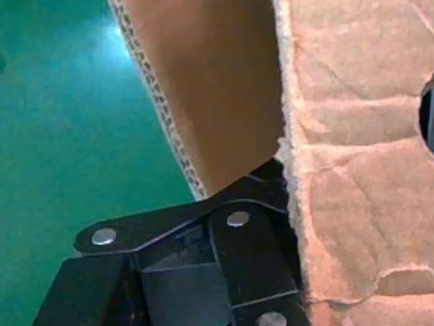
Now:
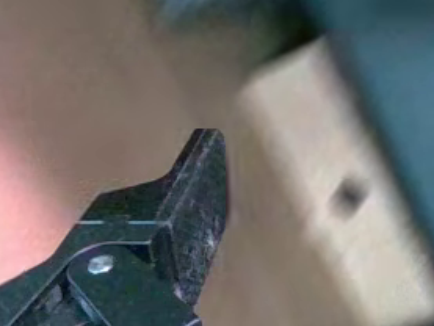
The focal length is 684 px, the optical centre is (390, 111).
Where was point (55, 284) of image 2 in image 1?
on the gripper
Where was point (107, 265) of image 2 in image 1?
on the gripper
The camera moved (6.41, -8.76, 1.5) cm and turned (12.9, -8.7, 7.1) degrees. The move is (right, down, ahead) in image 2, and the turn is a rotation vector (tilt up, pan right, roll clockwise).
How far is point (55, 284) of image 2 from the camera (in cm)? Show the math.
Match in image 1: it moves with the camera, so can't triangulate
Depth by eye: about 10.6 cm
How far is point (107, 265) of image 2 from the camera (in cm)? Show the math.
Match in image 1: it moves with the camera, so can't triangulate
Depth by eye: about 10.6 cm
